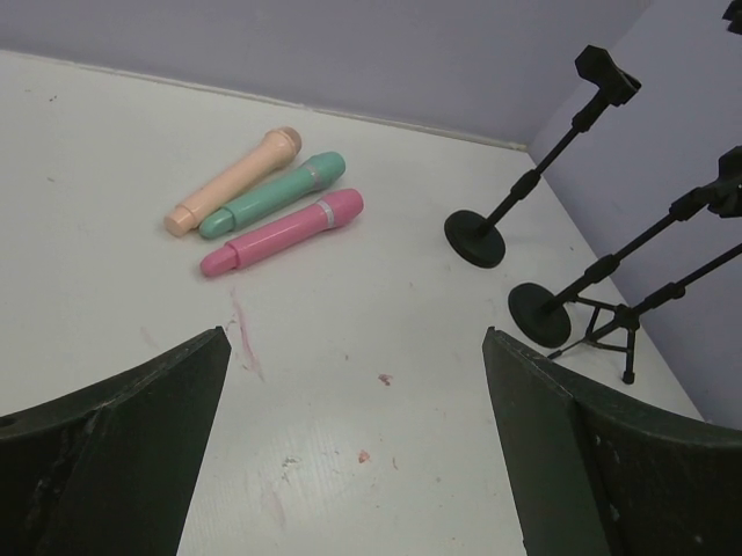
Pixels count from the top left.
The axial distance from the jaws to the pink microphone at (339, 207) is 14.4 inches.
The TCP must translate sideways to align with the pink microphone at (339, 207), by 1.5 inches to the left.
